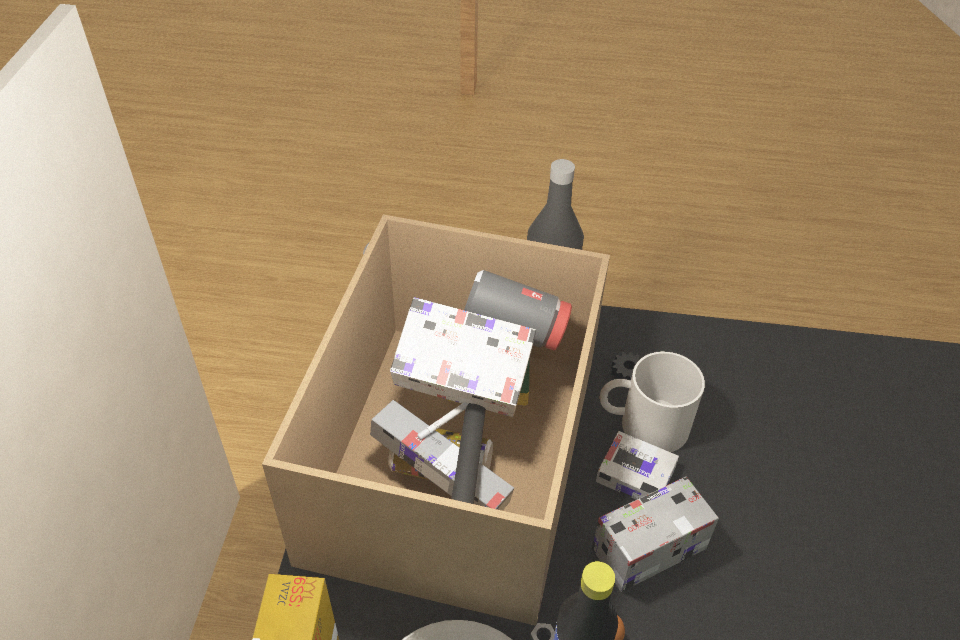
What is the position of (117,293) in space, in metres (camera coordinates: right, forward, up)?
(-0.532, 1.326, 0.039)

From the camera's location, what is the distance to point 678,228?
8.586 ft

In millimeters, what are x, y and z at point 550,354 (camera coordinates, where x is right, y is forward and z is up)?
(101, 1294, -49)

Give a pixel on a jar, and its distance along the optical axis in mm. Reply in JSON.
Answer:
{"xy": [520, 307], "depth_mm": 1112}

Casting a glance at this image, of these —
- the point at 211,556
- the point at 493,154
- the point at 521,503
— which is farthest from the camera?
the point at 493,154

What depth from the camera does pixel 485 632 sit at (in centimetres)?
101.7

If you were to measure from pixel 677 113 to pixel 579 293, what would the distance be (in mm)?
1996

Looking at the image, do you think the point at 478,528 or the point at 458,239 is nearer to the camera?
the point at 478,528

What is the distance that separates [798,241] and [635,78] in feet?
2.97

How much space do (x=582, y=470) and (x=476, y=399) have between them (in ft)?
0.65

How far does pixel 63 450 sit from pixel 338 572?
0.44m

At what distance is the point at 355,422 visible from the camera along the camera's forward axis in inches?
47.86

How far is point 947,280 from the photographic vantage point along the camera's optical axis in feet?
8.18

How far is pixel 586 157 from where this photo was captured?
2835 mm

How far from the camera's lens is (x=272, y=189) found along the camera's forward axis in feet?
8.87

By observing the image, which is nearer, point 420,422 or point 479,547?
point 479,547

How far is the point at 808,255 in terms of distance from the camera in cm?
255.0

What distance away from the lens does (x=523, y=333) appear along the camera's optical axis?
1.09m
